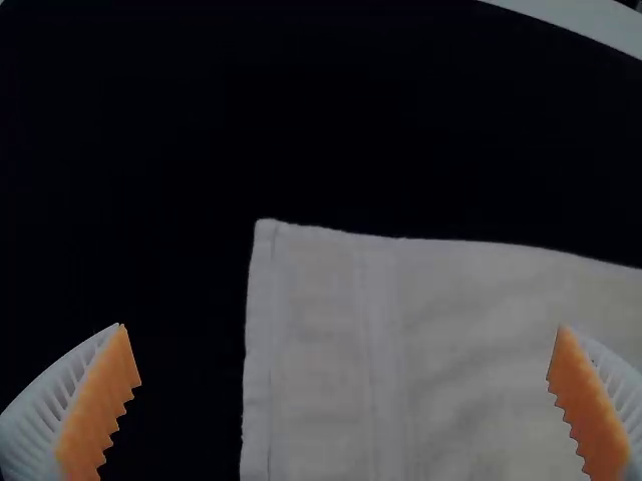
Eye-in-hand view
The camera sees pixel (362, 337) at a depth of 30.1 centimetres.
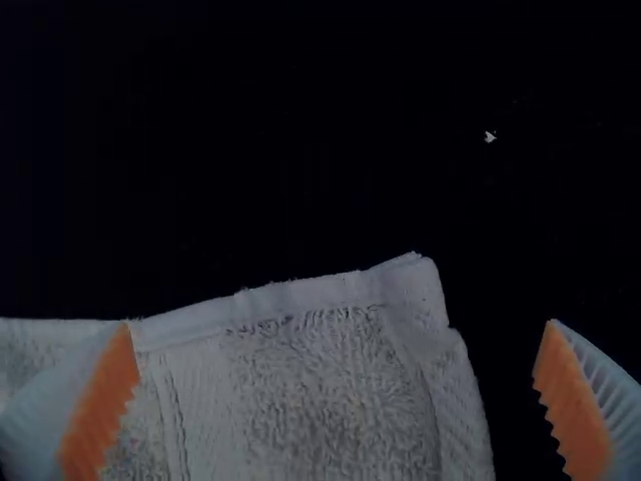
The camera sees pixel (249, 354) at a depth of 13.4 centimetres.
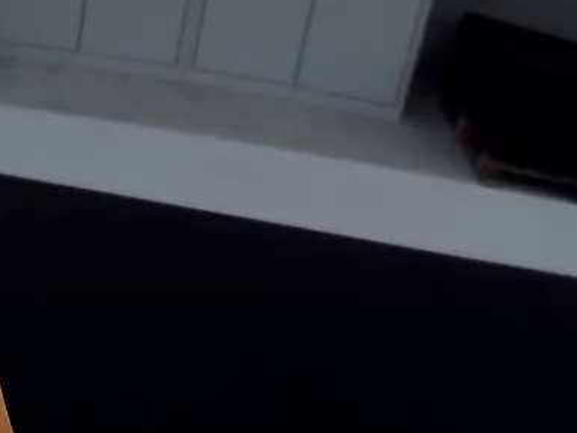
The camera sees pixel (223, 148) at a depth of 112.5 centimetres.
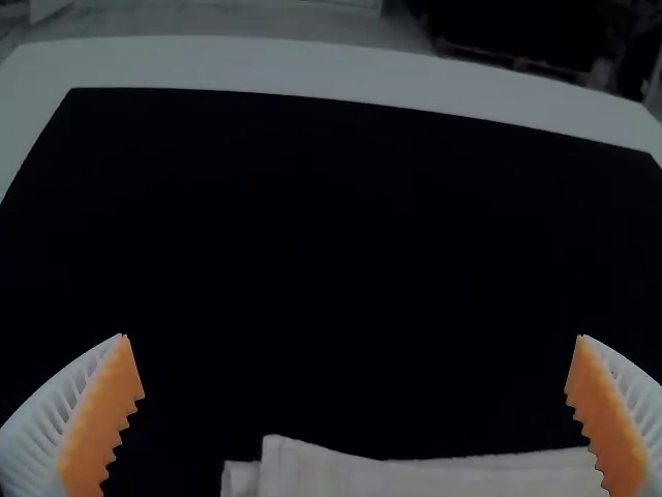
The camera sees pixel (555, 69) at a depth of 306.0 centimetres.
